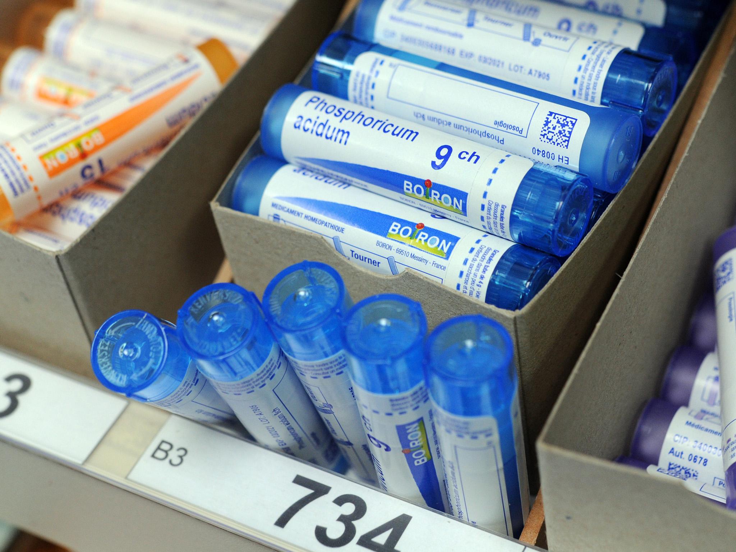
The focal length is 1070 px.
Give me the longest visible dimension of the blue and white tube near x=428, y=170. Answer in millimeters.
67
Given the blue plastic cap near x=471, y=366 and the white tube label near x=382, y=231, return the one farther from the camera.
white tube label
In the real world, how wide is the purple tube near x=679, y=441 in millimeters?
14
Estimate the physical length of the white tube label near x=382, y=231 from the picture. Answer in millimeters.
48
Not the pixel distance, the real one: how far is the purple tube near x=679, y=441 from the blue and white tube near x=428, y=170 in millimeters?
76
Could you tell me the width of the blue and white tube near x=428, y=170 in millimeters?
15
